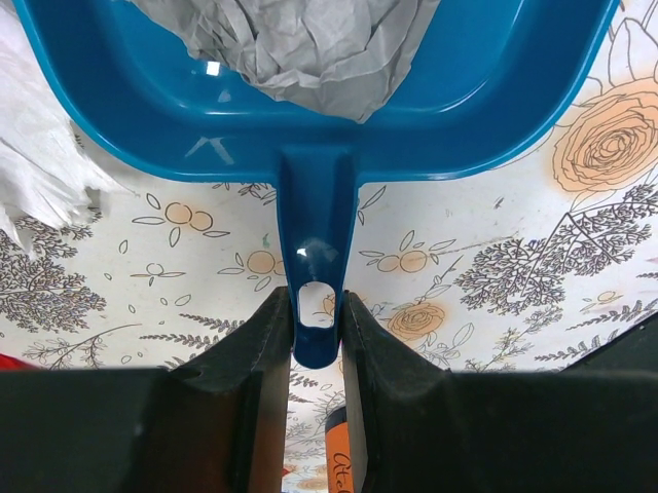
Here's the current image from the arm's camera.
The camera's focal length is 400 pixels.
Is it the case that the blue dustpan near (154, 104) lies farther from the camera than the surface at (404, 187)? no
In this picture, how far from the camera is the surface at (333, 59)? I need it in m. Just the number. 0.096
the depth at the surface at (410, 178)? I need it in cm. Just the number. 10.2
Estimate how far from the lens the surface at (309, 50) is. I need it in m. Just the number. 0.095
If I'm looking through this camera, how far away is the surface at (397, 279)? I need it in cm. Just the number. 17.1
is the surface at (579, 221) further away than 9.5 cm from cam yes
